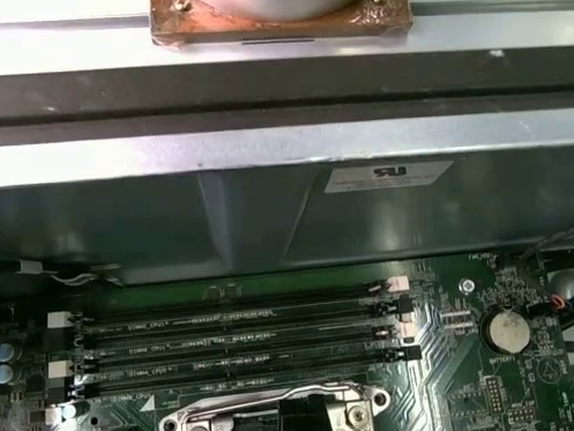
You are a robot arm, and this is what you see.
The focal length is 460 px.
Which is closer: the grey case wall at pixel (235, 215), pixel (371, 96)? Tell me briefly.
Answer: Pixel (371, 96), by the look of it.
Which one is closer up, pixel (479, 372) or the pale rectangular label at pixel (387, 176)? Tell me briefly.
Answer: Pretty sure it's the pale rectangular label at pixel (387, 176).
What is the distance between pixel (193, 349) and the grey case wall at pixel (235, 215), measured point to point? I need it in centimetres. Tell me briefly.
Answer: About 9cm apart.
